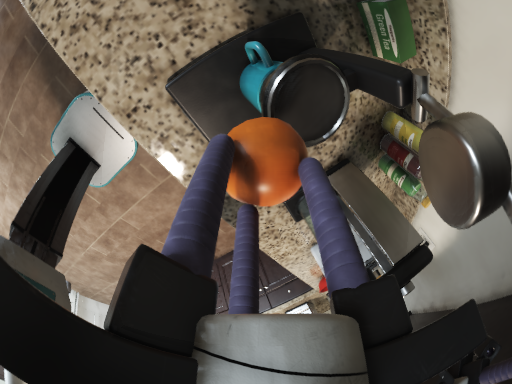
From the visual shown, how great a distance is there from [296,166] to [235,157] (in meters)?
0.040

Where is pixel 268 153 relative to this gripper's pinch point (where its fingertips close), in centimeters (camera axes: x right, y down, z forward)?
(0.4, -1.0, -2.4)

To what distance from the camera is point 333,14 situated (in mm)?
238

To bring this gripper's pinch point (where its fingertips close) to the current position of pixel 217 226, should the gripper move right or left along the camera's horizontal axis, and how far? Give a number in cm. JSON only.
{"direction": "left", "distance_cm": 1.6}

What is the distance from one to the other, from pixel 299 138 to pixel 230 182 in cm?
5.7

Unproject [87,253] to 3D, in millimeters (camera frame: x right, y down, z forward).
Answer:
(-1928, 704, 1590)

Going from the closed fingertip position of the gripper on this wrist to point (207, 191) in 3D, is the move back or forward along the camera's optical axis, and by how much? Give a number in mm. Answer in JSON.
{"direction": "back", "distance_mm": 69}

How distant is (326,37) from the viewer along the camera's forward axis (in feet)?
0.887

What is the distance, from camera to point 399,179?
1.587 ft

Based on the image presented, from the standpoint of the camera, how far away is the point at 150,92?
257 mm

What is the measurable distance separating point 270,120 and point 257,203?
0.191 ft

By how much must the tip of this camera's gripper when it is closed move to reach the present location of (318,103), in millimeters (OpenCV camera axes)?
(64, -82, 50)

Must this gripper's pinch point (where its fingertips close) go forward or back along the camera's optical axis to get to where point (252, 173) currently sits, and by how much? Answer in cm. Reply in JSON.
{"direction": "back", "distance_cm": 2.0}

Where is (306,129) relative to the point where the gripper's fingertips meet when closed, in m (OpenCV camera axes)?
(0.054, -0.057, 0.068)

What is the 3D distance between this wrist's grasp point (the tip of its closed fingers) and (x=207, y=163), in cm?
5.9

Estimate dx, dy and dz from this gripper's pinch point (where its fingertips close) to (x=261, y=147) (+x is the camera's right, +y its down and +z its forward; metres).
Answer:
(0.000, -0.013, -0.024)

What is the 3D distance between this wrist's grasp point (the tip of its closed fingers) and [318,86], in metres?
0.119

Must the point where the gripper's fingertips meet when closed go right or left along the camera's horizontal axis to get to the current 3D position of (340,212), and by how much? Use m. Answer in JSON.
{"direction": "right", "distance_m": 0.036}

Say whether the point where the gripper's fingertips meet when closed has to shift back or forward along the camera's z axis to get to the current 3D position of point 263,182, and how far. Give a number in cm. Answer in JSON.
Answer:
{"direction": "back", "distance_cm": 1.8}

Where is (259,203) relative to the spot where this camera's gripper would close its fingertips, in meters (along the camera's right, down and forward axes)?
(-0.001, 0.022, -0.002)
